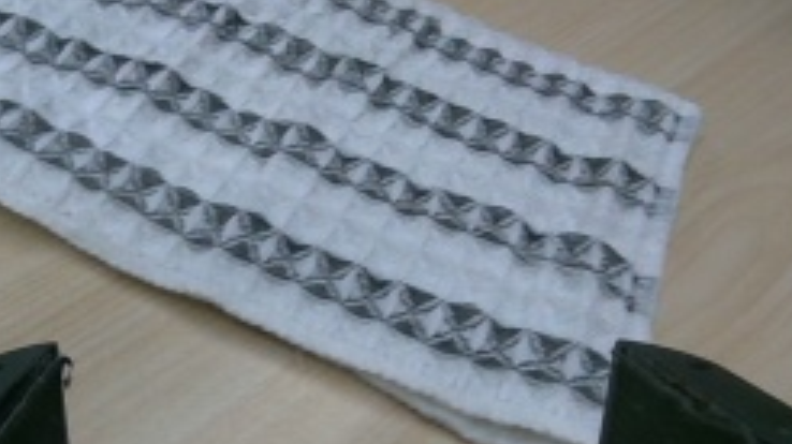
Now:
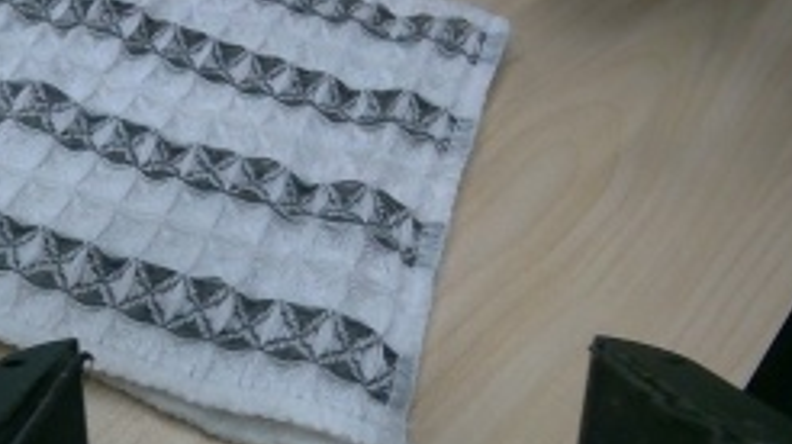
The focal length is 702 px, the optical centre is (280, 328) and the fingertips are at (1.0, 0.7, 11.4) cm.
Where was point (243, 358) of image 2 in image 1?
[499, 375]
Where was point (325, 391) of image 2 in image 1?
[576, 409]
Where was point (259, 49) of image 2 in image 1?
[483, 113]
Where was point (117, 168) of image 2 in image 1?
[373, 203]
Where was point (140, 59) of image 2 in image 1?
[382, 112]
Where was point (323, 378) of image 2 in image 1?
[574, 398]
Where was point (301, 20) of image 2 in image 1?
[514, 91]
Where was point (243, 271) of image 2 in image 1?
[493, 302]
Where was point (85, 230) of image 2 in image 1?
[352, 253]
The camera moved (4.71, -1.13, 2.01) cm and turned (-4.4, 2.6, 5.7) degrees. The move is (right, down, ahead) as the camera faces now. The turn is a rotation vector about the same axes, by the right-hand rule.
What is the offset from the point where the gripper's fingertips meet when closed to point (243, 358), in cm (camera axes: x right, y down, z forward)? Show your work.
Same point in image 1: (499, 375)
Lens distortion: small
Without the rotation = (499, 375) rotated by (4.4, -2.6, -5.7) degrees = (465, 301)
Parallax in x = 465 − 243 = 222 px
Pixels from centre = 465 − 280 = 185 px
Depth = (focal length × move right − pixels from centre × move ahead) / parallax = (702 × 4.71 − 185 × 2.01) / 222 = (3306.42 − 371.85) / 222 = 2934.57 / 222 = 13.2 cm
Right of the camera = (x − centre x) × depth / focal length = (243 − 280) × 13.2 / 702 = -0.7 cm
Down from the camera = (y − centre y) × depth / focal length = (358 − 328) × 13.2 / 702 = 0.6 cm
From the fingertips = (right, down, depth) − fingertips = (-0.7, 0.6, 13.2) − (1.0, 0.7, 11.4) = (-1.7, -0.1, 1.8) cm
Would the fingertips close on that exact spot? no
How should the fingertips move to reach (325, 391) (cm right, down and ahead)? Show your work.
Same point in image 1: (576, 409)
Lens distortion: small
Without the rotation = (576, 409) rotated by (4.4, -2.6, -5.7) degrees = (542, 326)
Parallax in x = 542 − 325 = 217 px
Pixels from centre = 542 − 280 = 262 px
Depth = (focal length × move right − pixels from centre × move ahead) / parallax = (702 × 4.71 − 262 × 2.01) / 217 = (3306.42 − 526.62) / 217 = 2779.8 / 217 = 12.8 cm
Right of the camera = (x − centre x) × depth / focal length = (325 − 280) × 12.8 / 702 = 0.8 cm
Down from the camera = (y − centre y) × depth / focal length = (391 − 328) × 12.8 / 702 = 1.1 cm
From the fingertips = (right, down, depth) − fingertips = (0.8, 1.1, 12.8) − (1.0, 0.7, 11.4) = (-0.2, 0.4, 1.4) cm
Would the fingertips close on that exact spot? maybe
